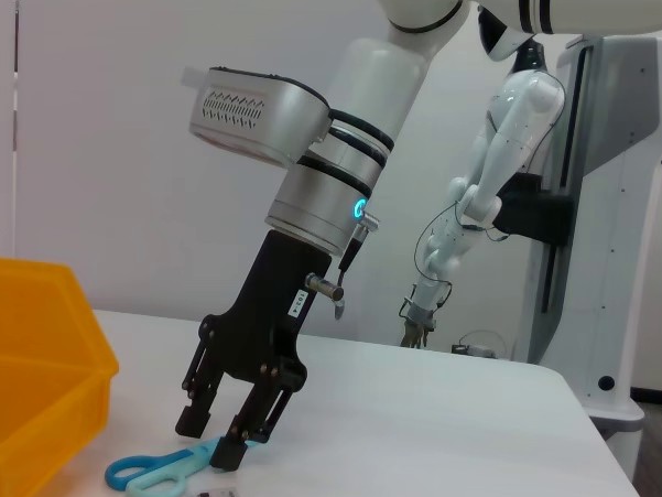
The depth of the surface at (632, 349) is 1.91 m.
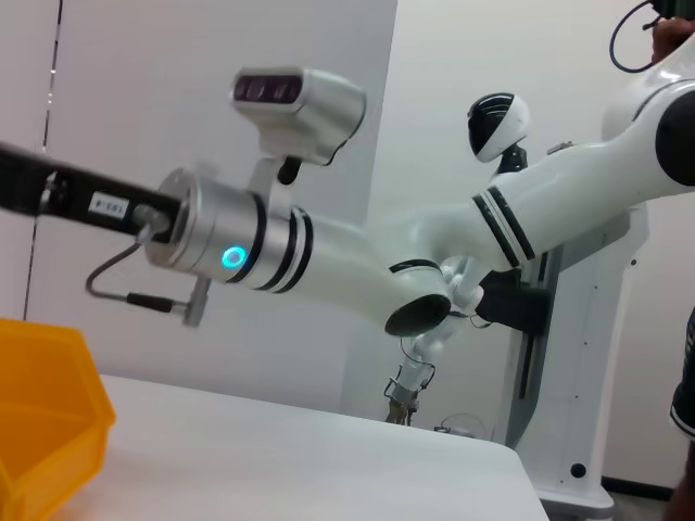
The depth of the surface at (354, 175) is 0.80 m.
